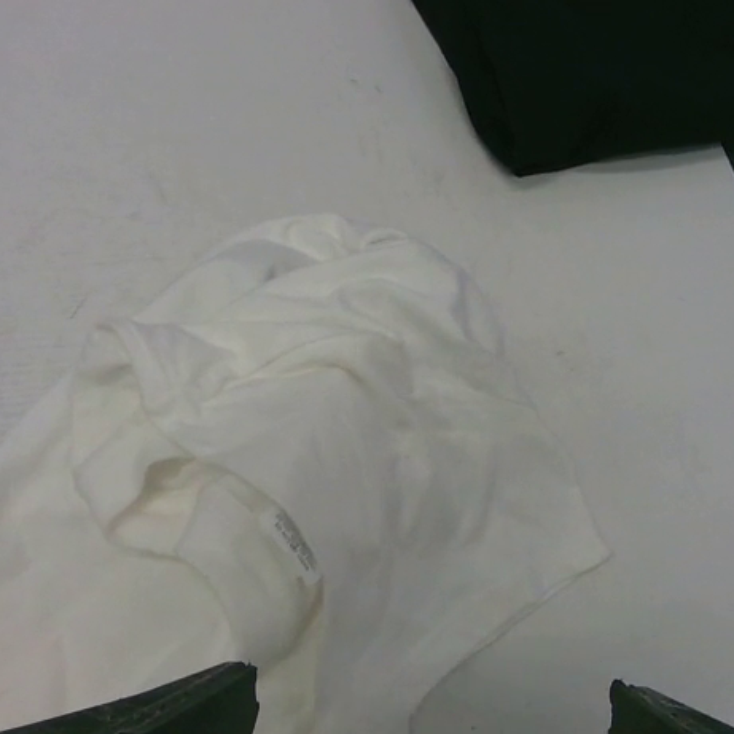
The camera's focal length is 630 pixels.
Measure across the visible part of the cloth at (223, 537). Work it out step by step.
True size ~ 19.5 cm
Endpoints: (78, 366), (388, 733)
Apparent size = sqrt((388 - 78)**2 + (733 - 366)**2) = 480 px
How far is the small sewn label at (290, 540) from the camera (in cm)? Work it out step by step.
True size ~ 2.6 cm
Endpoints: (274, 515), (317, 580)
Apparent size = sqrt((317 - 274)**2 + (580 - 515)**2) = 78 px
Depth = focal length * true size / apparent size = 630 * 2.6 / 78 = 21.0 cm
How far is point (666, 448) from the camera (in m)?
0.343
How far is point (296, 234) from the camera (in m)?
0.329
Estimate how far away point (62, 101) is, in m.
0.328
